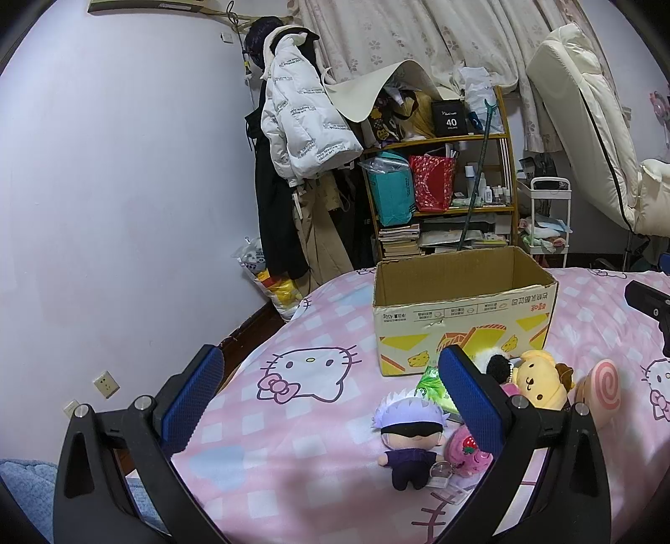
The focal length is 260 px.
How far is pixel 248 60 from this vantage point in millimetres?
1103

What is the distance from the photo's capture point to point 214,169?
3.563 ft

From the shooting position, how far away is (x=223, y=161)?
112.5 cm

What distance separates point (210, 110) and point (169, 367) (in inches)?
49.18

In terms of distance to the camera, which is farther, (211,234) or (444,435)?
(211,234)

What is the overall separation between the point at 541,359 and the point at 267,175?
1.13m

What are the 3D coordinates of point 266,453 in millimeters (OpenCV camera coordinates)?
(-79, 221, 251)

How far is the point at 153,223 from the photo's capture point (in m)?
0.85

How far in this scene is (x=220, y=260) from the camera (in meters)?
1.14

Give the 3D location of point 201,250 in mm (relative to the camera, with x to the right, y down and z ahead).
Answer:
(-587, -98, 1059)

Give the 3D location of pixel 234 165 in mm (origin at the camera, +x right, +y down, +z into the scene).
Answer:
(-499, -554, 1184)

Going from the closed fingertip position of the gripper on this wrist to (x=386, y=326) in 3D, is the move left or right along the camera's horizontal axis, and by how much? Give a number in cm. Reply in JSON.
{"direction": "right", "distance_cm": 6.4}

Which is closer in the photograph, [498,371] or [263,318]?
[498,371]

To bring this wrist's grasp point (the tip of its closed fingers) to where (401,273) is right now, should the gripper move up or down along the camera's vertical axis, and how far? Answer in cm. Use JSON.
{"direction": "up", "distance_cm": 3.3}

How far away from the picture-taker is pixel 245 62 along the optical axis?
43.66 inches

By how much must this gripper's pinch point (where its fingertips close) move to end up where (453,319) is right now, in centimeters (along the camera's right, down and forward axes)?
(14.0, 1.9, 13.9)

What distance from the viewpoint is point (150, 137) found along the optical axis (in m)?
0.79

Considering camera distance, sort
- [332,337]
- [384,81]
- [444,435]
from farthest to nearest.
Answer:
[384,81] → [332,337] → [444,435]

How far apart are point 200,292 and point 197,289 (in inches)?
0.74

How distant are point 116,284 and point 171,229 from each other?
336 mm

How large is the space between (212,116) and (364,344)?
1.29 metres

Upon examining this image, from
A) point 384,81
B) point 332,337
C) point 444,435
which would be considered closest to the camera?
point 444,435

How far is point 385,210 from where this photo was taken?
112.1 centimetres

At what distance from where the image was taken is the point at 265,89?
0.92 m

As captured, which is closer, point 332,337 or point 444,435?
point 444,435

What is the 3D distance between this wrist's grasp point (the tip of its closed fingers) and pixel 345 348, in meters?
0.30

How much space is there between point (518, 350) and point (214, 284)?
3.846 ft
